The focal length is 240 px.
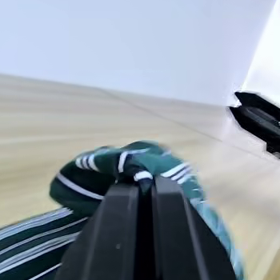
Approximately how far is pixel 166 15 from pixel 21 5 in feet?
1.643

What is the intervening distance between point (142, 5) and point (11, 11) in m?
0.418

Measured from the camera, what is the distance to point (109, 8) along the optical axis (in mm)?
782

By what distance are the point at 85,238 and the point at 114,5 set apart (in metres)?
0.849

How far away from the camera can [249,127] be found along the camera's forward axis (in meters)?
0.345

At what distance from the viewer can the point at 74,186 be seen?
11.8 cm

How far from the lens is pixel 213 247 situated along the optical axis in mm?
59

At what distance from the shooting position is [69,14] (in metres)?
0.707

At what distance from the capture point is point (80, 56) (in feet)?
2.565

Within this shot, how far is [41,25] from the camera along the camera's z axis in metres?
0.669

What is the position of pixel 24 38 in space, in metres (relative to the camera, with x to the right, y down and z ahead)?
(-0.301, -0.262, 0.654)

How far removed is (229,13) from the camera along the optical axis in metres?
1.136

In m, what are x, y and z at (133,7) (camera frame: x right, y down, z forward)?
(-0.022, -0.416, 0.835)

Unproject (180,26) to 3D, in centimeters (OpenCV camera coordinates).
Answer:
(15.3, -42.3, 99.6)

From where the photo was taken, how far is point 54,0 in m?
0.666
